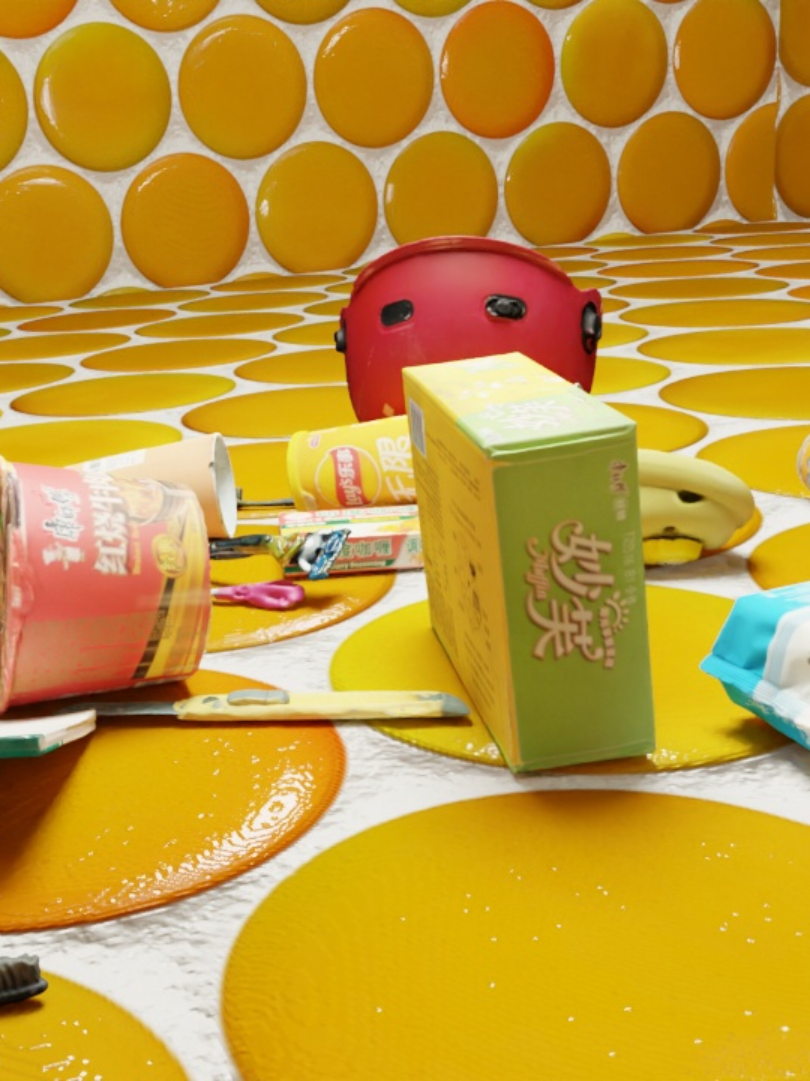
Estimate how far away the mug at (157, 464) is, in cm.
102.2
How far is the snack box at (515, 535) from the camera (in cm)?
69.2
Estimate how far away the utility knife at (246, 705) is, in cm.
70.1
